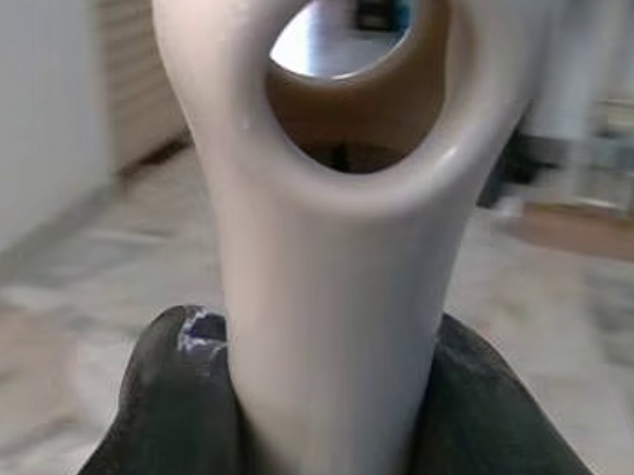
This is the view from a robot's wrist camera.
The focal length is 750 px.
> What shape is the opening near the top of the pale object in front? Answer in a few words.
A rounded oval.
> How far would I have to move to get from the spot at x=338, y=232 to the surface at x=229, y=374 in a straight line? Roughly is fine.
Approximately 1 inch.
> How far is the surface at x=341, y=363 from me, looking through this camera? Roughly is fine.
Approximately 3 inches.
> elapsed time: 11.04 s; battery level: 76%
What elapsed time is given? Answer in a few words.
11.04 s
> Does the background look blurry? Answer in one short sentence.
Yes, the background looks blurry.
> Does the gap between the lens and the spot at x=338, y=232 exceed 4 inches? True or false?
False.
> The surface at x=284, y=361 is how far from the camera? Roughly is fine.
Approximately 3 inches.
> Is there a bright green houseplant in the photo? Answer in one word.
No
